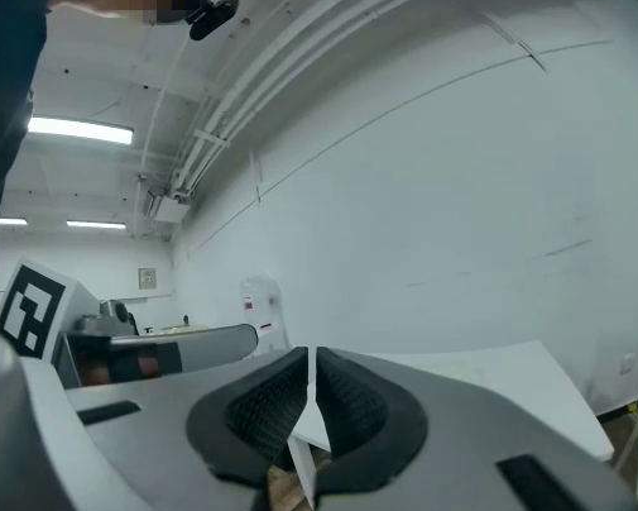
In the comparison between point 187,124 and point 454,130, the closer to the camera is point 454,130.
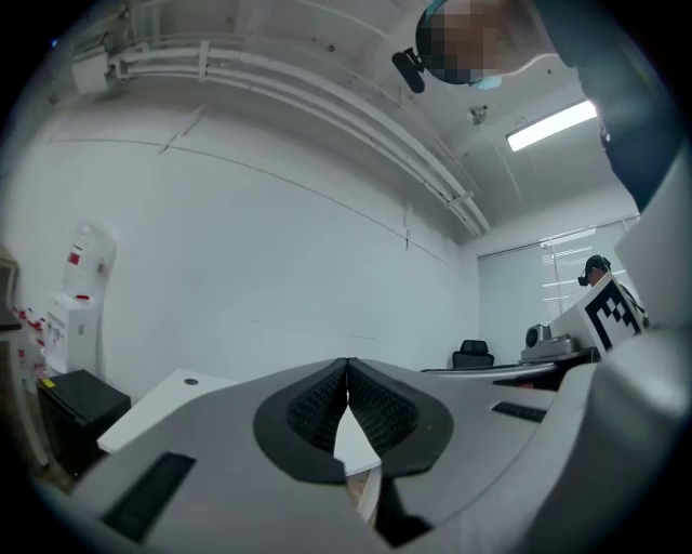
In the comparison between point 452,304 and point 269,291, the closer to the camera is point 269,291.
